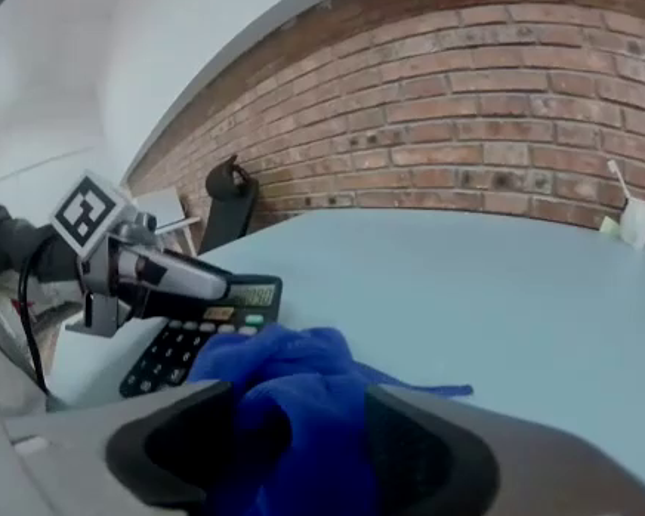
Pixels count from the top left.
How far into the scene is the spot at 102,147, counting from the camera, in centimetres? Looks like 215.5 cm.
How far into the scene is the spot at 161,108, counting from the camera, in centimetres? Looks like 99.5 cm.
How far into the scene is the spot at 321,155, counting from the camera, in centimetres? Looks like 75.1 cm.
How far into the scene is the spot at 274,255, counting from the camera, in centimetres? Looks like 43.7 cm.
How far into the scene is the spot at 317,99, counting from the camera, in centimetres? Looks like 67.1 cm.
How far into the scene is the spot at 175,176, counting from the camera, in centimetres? Looks like 147.3 cm.
